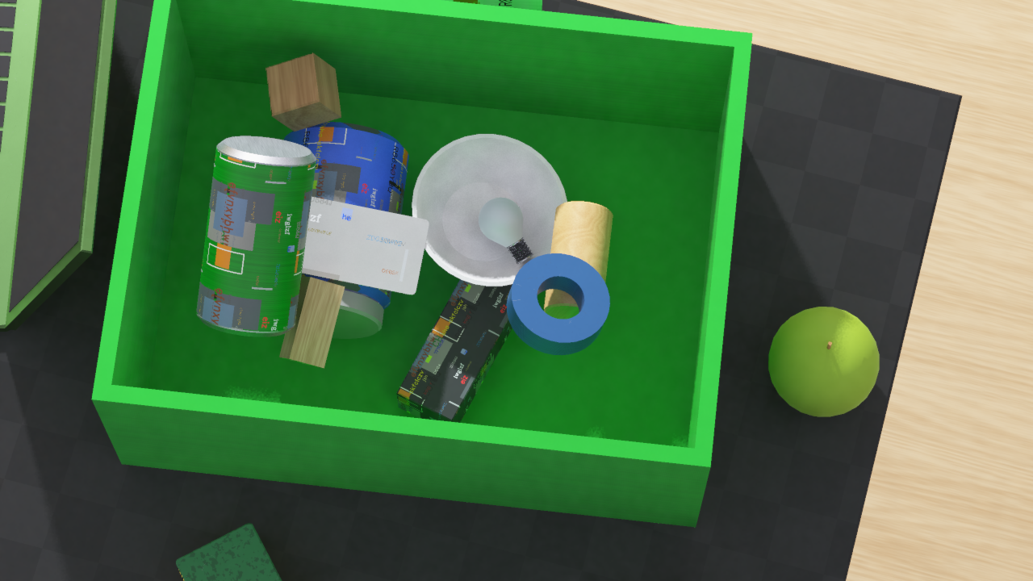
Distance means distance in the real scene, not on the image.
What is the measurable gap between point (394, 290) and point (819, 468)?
32.3 centimetres

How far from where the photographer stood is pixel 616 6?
3345 mm

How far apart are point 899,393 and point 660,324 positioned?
0.989 meters

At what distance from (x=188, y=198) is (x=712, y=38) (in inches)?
15.89

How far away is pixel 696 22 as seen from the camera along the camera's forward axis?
334.0cm

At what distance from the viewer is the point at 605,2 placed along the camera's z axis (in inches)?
131.76

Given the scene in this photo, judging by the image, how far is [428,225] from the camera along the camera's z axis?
2208 millimetres

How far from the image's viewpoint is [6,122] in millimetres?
2312

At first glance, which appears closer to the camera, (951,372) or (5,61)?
(5,61)

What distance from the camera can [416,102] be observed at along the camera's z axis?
2.327 meters

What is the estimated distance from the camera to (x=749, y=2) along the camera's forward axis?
3.347 metres

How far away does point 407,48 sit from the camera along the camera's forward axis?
2231mm

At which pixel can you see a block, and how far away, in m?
(313, 322), 2.171 m

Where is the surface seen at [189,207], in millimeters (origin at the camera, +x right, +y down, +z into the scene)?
(-232, -59, 2303)

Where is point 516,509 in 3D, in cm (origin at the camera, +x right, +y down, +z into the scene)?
(0.0, 15.1, 224.2)

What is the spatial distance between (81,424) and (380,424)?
278mm

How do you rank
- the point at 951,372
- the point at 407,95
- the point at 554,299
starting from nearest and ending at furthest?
the point at 554,299 < the point at 407,95 < the point at 951,372

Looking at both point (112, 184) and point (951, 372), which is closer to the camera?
point (112, 184)
